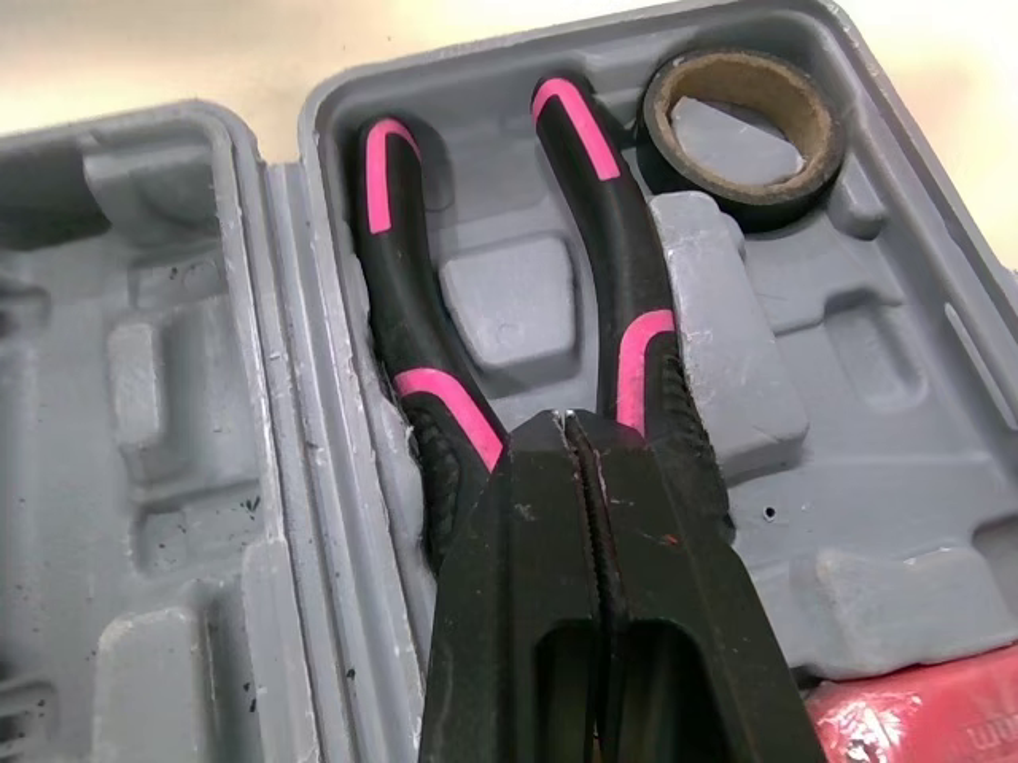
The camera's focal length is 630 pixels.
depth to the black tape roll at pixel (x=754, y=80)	13.8 centimeters
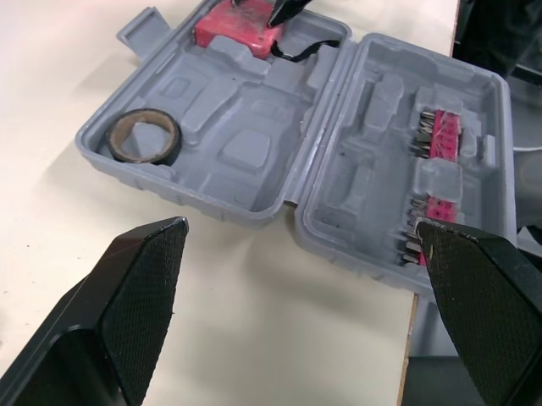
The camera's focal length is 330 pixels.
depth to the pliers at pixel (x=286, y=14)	25.3 centimeters
